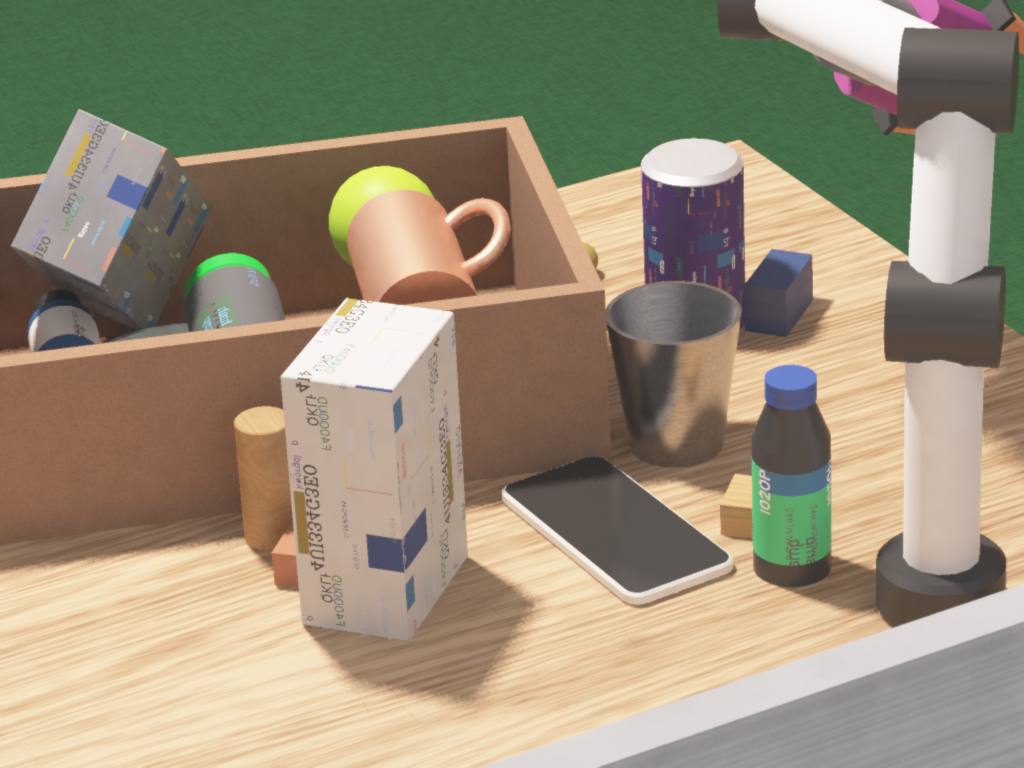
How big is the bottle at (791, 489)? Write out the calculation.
True size ≈ 13.2 cm
Opposite edges: (791, 365), (791, 586)
Apparent size = 586 − 365 = 221 px
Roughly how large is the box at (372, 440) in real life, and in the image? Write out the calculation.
True size ≈ 19.3 cm
Opposite edges: (364, 301), (384, 637)
Apparent size = √((384 − 364)² + (637 − 301)²) = 337 px
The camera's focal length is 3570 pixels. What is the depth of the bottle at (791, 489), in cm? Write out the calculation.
Distance from the camera = focal length × true size / apparent size = 3570 × 13.2 / 221 = 213.2 cm
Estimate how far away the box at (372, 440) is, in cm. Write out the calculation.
Distance from the camera = focal length × true size / apparent size = 3570 × 19.3 / 337 = 204.5 cm
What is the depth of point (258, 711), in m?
1.98
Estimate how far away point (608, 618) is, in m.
2.05
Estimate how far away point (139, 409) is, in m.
2.13
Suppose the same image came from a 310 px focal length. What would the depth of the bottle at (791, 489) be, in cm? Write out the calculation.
Distance from the camera = focal length × true size / apparent size = 310 × 13.2 / 221 = 18.5 cm
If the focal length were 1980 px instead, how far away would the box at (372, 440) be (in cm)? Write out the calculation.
Distance from the camera = focal length × true size / apparent size = 1980 × 19.3 / 337 = 113.4 cm
